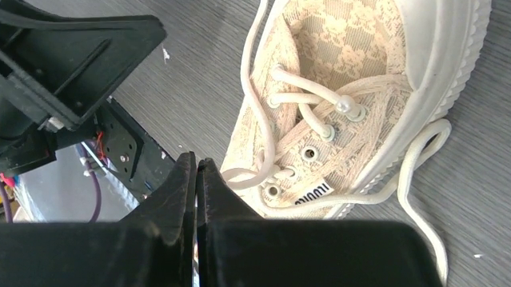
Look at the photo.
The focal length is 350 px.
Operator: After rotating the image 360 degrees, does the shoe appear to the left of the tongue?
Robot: No.
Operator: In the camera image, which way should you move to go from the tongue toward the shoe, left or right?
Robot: Right.
